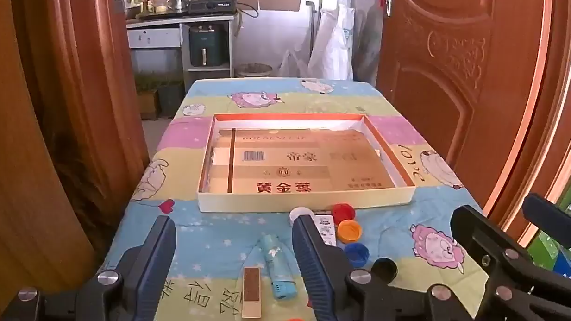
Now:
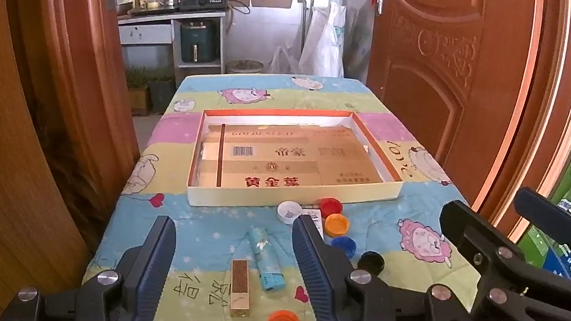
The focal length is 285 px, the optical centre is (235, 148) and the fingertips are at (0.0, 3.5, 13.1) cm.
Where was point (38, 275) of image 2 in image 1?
[42, 280]
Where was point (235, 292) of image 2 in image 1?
[246, 301]
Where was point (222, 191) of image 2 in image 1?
[233, 197]
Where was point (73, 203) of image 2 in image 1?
[81, 208]
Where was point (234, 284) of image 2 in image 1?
[246, 292]
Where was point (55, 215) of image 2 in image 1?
[61, 220]
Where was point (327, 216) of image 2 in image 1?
[340, 222]
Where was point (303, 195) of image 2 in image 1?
[315, 200]
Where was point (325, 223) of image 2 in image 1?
[338, 229]
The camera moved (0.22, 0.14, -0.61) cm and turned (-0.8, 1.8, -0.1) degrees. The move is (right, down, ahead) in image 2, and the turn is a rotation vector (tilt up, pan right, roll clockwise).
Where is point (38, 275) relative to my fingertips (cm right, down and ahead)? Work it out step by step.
Same point in image 1: (42, 280)
Lens distortion: too large to triangulate
Estimated depth ≈ 20.6 cm
Right of the camera ≈ -19.1 cm
Down from the camera ≈ 12.3 cm
Offset = (right, down, depth) - fingertips = (-19.1, 12.3, 20.6) - (0.0, 3.5, 13.1) = (-19.1, 8.8, 7.5) cm
Between the fingers? no
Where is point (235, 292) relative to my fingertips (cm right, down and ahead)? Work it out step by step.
Same point in image 1: (246, 301)
Lens distortion: too large to triangulate
Estimated depth ≈ 24.5 cm
Right of the camera ≈ -0.1 cm
Down from the camera ≈ 13.7 cm
Offset = (right, down, depth) - fingertips = (-0.1, 13.7, 24.5) - (0.0, 3.5, 13.1) = (-0.1, 10.2, 11.4) cm
Between the fingers? no
